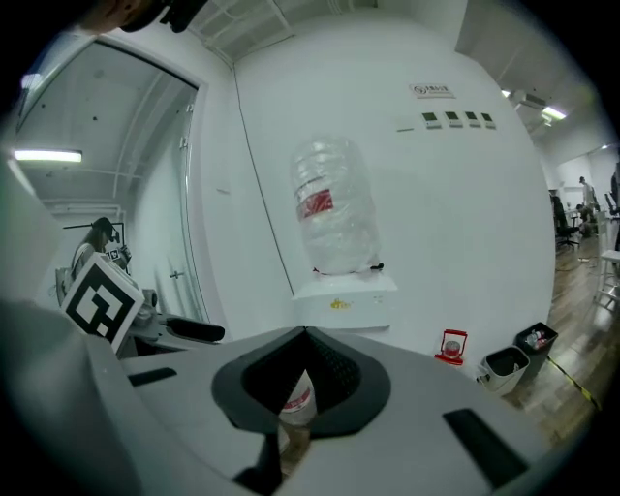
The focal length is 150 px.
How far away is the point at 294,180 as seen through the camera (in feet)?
1.561

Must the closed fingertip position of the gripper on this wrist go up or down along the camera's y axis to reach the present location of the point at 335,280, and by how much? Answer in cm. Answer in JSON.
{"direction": "down", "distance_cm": 4.0}

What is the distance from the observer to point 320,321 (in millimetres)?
392

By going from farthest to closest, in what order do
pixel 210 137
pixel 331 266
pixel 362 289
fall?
pixel 210 137, pixel 331 266, pixel 362 289

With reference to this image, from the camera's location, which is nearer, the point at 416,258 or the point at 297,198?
the point at 297,198

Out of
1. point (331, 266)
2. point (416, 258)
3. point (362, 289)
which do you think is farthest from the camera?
point (416, 258)

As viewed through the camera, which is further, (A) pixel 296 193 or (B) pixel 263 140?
(B) pixel 263 140

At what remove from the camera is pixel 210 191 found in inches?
26.86

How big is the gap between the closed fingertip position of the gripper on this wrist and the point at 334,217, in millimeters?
324

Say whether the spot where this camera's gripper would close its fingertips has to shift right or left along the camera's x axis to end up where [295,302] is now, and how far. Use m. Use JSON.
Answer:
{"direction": "left", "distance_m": 0.032}

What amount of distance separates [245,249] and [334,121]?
2.697 ft

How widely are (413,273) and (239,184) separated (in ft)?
3.296

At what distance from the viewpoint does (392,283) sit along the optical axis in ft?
1.177

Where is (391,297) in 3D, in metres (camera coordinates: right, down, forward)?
(0.203, 0.117, 0.323)

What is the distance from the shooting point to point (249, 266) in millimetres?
799

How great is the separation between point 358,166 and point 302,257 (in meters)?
0.449

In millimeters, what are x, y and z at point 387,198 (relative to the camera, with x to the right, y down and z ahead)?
(329, -219, 551)

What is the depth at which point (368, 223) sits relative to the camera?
0.392m

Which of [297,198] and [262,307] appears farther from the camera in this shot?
[262,307]

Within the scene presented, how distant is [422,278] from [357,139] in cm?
67.7

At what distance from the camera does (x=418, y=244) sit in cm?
52.8

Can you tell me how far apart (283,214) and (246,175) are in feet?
1.143

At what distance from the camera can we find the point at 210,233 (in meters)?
0.663

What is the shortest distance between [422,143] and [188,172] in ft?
3.741

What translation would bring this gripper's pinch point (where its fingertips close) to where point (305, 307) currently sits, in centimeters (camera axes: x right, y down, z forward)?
(-0.3, 11.1, 29.8)

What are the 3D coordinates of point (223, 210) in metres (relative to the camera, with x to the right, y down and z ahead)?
(-0.490, -0.227, 0.753)

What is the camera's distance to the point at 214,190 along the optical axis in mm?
707
